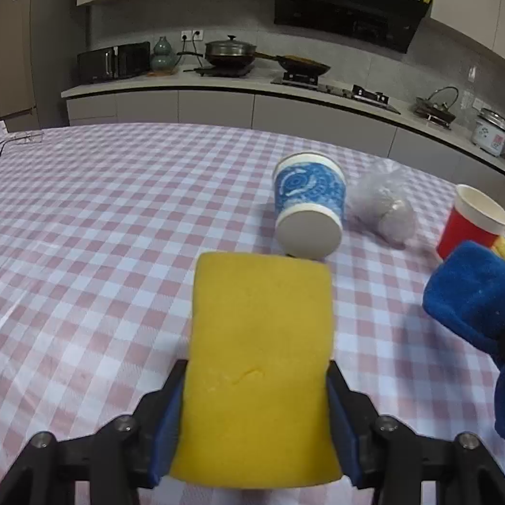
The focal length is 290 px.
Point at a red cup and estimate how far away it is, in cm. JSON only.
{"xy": [476, 217], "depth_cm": 20.5}
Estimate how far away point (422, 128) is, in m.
1.23
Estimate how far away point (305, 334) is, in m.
0.11
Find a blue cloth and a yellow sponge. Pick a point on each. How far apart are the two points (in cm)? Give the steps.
Blue cloth: pixel (479, 295), depth ≈ 14.0 cm
Yellow sponge: pixel (255, 410), depth ≈ 9.7 cm
Gap across the image ≈ 14.3 cm
Depth gap = 14.0 − 9.7 = 4.3 cm
Total distance = √(gap across the image² + depth gap²) = √(14.3² + 4.3²) = 14.9 cm
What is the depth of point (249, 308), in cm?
11.6
